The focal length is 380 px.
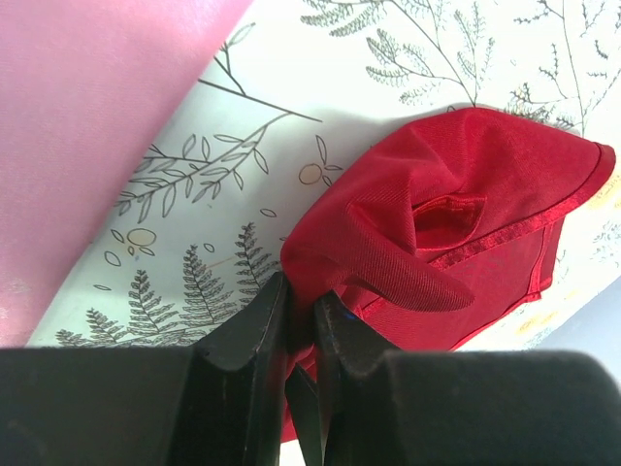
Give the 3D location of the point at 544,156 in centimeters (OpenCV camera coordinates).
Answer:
(10.3, -3.4, 16.0)

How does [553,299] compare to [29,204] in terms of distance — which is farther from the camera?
[553,299]

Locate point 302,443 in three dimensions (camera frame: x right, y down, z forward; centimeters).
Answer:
(0.0, 10.3, 18.9)

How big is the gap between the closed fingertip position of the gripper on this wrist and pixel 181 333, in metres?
0.051

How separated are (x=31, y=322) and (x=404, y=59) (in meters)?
0.130

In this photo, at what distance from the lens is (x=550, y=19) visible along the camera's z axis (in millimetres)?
128

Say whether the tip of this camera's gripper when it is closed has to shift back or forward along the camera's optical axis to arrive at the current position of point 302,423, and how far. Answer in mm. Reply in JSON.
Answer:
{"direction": "forward", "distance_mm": 37}

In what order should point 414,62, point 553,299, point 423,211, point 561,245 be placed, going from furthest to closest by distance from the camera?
point 553,299 > point 561,245 > point 423,211 > point 414,62

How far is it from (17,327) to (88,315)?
22 millimetres

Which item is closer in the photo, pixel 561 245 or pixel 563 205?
pixel 563 205

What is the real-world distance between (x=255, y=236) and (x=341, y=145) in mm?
42

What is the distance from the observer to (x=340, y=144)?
123mm

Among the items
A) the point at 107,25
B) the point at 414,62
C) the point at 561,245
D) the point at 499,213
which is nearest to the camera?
the point at 107,25

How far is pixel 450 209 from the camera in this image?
0.516 feet

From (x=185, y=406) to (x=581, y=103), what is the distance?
20.5 centimetres

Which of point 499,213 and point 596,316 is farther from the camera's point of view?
point 596,316

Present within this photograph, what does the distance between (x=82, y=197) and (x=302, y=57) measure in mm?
65

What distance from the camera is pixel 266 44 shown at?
9.2cm

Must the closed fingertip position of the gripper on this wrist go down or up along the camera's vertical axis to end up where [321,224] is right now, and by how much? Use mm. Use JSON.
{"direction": "up", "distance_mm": 22}

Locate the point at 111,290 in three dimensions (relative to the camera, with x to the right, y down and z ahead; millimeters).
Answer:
(-61, 17, 121)

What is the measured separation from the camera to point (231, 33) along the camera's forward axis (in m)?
0.088

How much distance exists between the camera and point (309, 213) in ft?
0.413

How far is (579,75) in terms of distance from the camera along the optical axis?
155 mm

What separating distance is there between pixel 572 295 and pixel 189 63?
0.442 m

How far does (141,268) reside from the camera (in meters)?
0.120

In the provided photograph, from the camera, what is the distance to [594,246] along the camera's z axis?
31.2 centimetres

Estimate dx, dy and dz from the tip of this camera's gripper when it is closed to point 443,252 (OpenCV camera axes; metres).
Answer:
(0.069, -0.010, 0.032)
